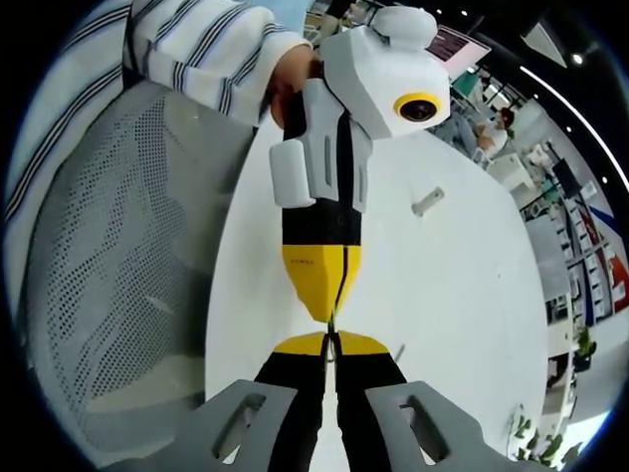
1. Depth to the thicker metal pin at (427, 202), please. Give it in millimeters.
313
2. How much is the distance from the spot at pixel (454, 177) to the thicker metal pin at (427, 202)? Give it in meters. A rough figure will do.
0.28
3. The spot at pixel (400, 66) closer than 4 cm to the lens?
No.
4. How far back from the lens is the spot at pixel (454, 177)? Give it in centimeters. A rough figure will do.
47
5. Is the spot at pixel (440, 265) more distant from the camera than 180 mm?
Yes.
